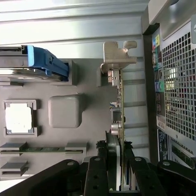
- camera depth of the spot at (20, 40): 29 centimeters
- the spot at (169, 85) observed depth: 21 centimeters
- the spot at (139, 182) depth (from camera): 8 centimeters
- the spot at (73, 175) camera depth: 10 centimeters
